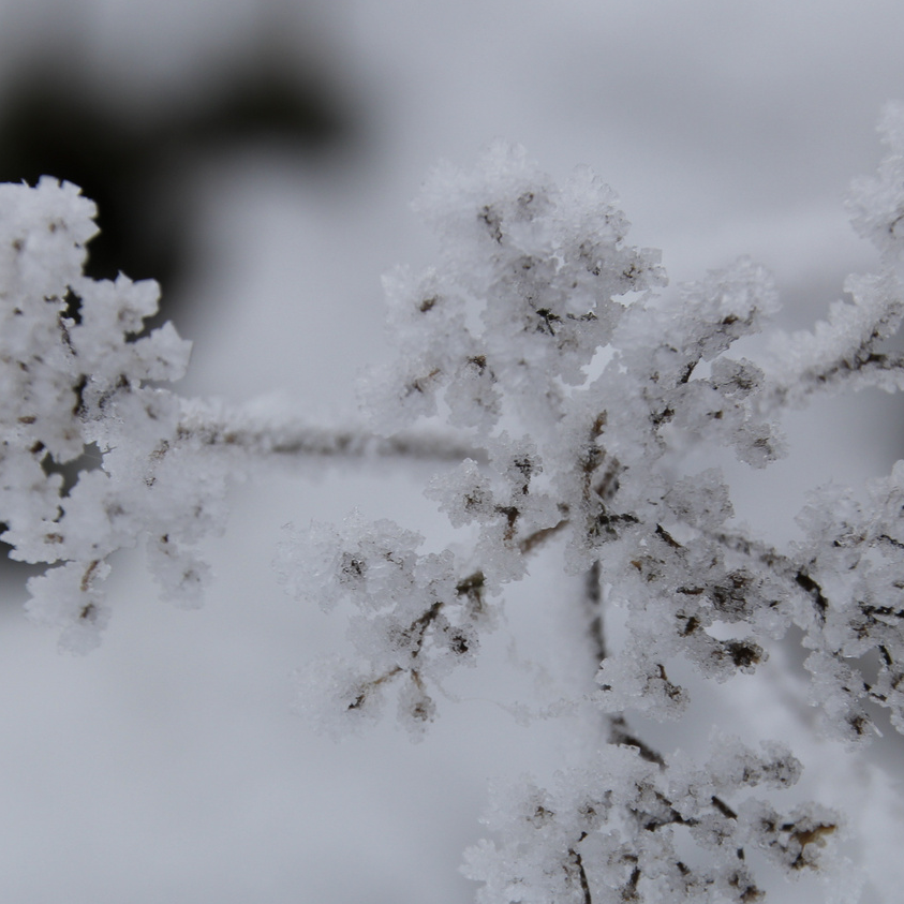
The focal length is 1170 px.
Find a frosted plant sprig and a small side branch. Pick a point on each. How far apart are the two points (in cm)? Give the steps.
Frosted plant sprig: pixel (604, 495), depth ≈ 6.6 cm
Small side branch: pixel (317, 440), depth ≈ 8.1 cm
Gap in the image plane ≈ 1.8 cm
Depth gap = 8.1 - 6.6 = 1.5 cm
Distance = sqrt(gap in the image plane^2 + depth gap^2) = sqrt(1.8^2 + 1.5^2) = 2.3 cm
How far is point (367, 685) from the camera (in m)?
0.069
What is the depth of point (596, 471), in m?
0.066
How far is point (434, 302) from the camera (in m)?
0.064
